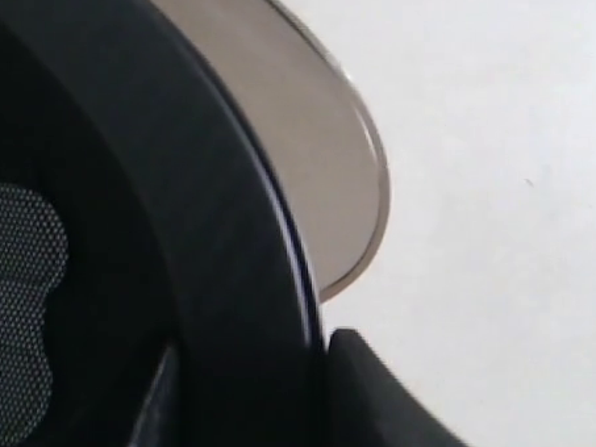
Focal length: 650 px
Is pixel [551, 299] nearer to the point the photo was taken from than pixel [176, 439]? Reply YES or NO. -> NO
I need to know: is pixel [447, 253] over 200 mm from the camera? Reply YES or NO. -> YES
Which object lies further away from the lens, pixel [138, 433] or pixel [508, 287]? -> Pixel [508, 287]
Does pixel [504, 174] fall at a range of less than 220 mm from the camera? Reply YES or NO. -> NO
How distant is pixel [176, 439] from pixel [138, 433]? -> 5 mm
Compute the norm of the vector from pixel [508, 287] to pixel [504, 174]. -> 54 mm
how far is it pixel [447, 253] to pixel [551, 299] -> 61 mm
